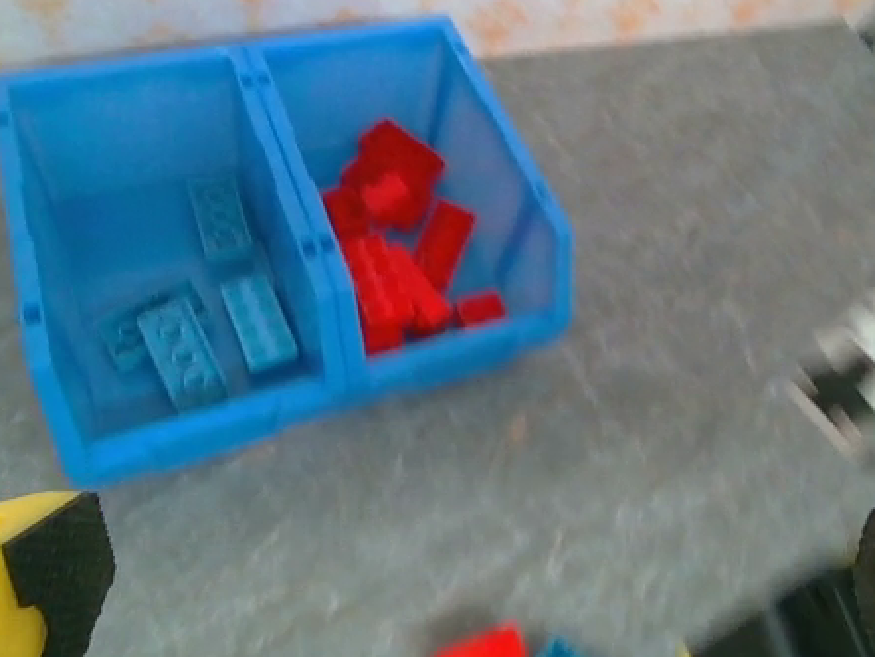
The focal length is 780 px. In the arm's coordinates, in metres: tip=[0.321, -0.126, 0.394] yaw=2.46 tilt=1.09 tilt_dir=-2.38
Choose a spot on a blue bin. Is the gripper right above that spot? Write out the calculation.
Blue bin: pixel (299, 400)
Going straight down, the gripper lands: below the image
Offset right in the image ≈ -0.032 m
Offset up in the image ≈ 0.158 m
Image right, in the arm's axes = (cos(yaw), sin(yaw)) = (cos(2.46), sin(2.46)) = (-0.777, 0.630)
Image up, in the arm's axes = (-sin(yaw), cos(yaw)) = (-0.630, -0.777)
Move = offset right × image right + offset up × image up = -0.032 × (-0.777, 0.630) + 0.158 × (-0.630, -0.777) = (-0.075, -0.143) m
Goal = tip + move = (0.321, -0.126) + (-0.075, -0.143) = (0.246, -0.269) m
Distance to move = √((-0.075)² + (-0.143)²) = 0.161 m
Lined up (within 0.02 m)? 0.161 ≥ 0.02, so no
